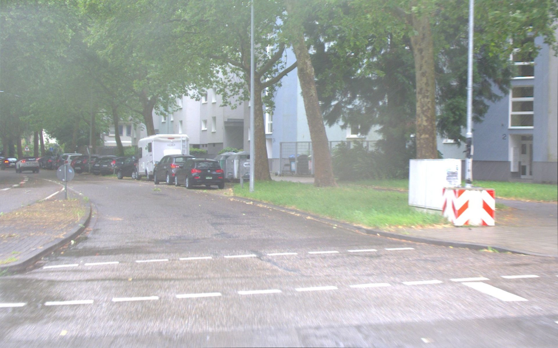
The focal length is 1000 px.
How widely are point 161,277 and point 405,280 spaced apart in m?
3.59

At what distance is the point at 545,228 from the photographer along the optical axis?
1926cm

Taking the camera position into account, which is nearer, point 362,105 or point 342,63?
point 342,63

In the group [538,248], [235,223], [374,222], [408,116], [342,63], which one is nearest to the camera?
[538,248]

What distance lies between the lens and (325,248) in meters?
16.3

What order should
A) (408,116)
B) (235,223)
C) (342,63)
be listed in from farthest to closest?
(342,63)
(408,116)
(235,223)

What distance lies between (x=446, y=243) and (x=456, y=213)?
11.0 ft

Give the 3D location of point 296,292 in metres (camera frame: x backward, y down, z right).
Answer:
(-11.06, 1.35, 0.21)

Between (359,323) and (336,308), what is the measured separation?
3.18 feet

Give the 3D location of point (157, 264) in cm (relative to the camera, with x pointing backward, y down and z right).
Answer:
(-1408, 132, -170)

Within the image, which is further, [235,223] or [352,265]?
[235,223]

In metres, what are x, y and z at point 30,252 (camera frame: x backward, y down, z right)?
(-13.91, 1.14, -3.45)

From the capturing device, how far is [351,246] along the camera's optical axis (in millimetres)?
16797

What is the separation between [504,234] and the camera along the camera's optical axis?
19.8 m

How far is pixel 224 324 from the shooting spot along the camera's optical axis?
9.03 meters

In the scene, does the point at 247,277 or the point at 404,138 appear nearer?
the point at 247,277

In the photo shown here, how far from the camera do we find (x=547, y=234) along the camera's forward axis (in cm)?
1794

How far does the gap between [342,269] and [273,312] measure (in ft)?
12.8

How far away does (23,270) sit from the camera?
1376 centimetres

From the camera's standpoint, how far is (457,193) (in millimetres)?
20212

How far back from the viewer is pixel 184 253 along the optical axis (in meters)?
15.8

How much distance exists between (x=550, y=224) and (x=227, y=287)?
10361mm

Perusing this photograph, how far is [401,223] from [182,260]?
6701 mm
